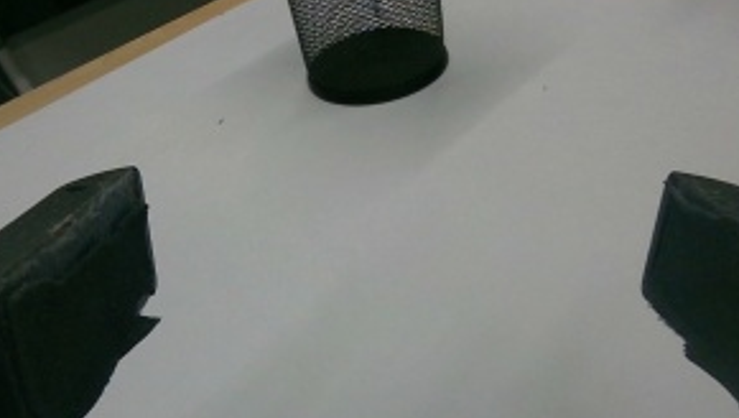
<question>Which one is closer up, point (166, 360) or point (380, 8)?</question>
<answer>point (166, 360)</answer>
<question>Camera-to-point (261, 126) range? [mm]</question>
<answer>304 mm</answer>
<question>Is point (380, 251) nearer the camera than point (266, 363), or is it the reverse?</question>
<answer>point (266, 363)</answer>
